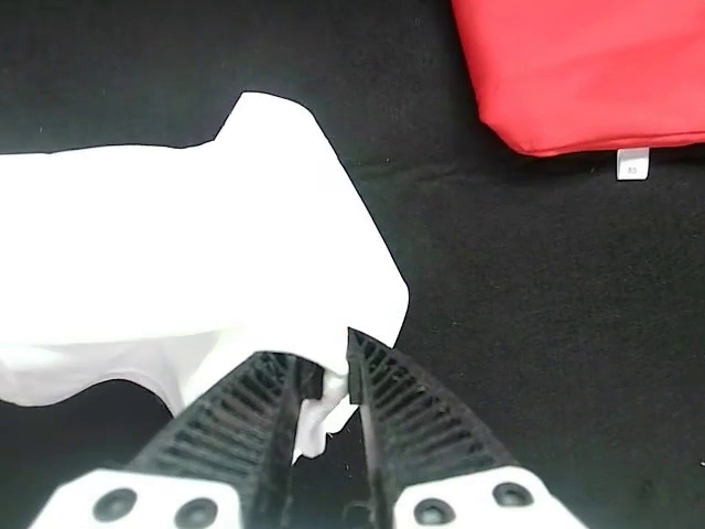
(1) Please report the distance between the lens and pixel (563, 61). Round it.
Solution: 0.24 m
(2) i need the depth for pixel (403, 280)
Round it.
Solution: 0.25 m
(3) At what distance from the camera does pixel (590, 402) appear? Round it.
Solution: 0.25 m
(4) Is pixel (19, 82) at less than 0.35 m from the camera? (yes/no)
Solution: yes
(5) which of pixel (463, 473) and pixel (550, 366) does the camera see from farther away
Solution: pixel (550, 366)
